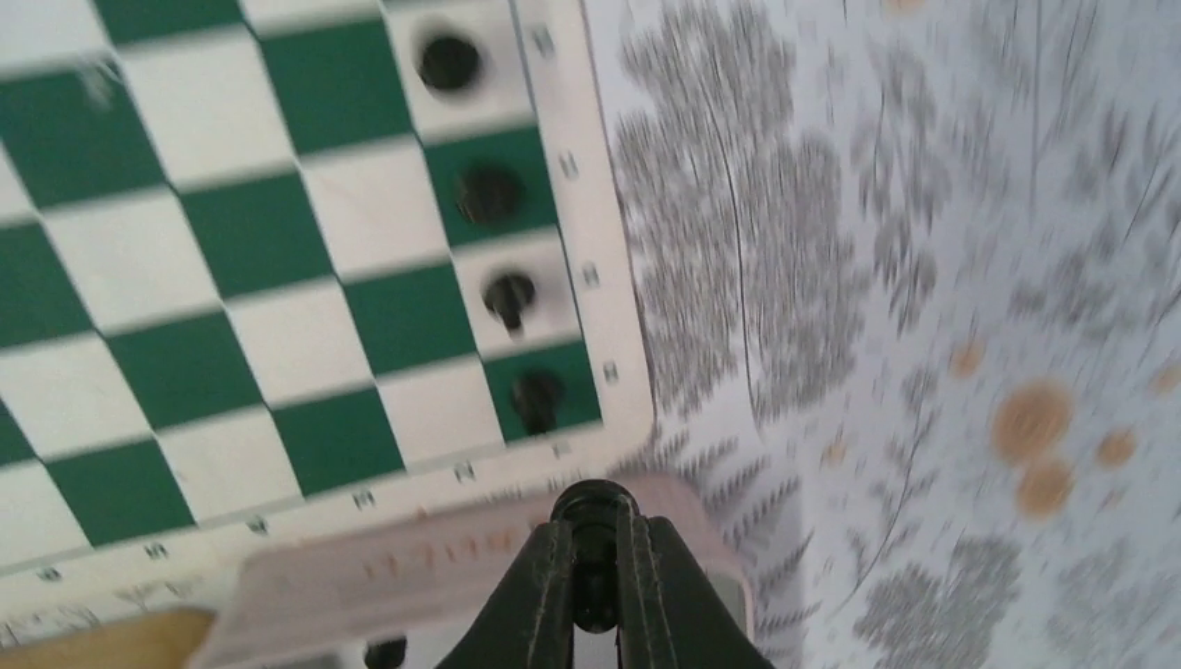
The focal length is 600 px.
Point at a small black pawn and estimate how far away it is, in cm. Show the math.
Location: (539, 390)
Endpoints: (537, 371), (537, 434)
Apparent size = 434 - 371 = 63 px
True size ≈ 2.3 cm
Distance from the camera = focal length × true size / apparent size = 600 × 2.3 / 63 = 21.9 cm
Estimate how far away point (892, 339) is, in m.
0.238
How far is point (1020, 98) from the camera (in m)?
0.215
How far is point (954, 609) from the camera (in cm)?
29.6
